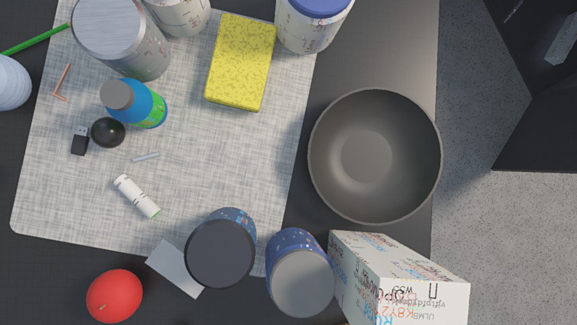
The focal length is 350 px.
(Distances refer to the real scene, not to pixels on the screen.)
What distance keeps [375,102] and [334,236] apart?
0.18m

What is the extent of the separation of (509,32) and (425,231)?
108.8 cm

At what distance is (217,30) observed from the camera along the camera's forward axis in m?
0.47

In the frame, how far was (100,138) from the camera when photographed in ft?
1.38

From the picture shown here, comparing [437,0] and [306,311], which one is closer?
[306,311]

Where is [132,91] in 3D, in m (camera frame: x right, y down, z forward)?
(-0.162, -0.073, 0.364)

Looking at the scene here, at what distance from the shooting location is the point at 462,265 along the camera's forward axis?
122.7cm

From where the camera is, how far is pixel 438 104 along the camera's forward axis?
122.1 centimetres

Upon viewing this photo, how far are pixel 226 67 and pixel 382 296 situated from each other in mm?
316

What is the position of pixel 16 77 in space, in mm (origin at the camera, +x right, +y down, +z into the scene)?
(-314, -99, 406)

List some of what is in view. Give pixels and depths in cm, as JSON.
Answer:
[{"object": "can", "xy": [121, 37], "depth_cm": 35.4}, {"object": "plug", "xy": [80, 141], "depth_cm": 44.8}, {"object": "bottle", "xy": [133, 103], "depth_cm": 37.2}]

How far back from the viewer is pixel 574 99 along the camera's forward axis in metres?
1.05

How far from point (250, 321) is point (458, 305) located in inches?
11.23

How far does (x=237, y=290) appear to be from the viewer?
0.47m

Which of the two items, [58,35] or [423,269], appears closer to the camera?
[423,269]

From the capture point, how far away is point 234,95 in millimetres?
441

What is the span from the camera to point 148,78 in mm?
447

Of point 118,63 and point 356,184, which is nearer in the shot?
point 118,63
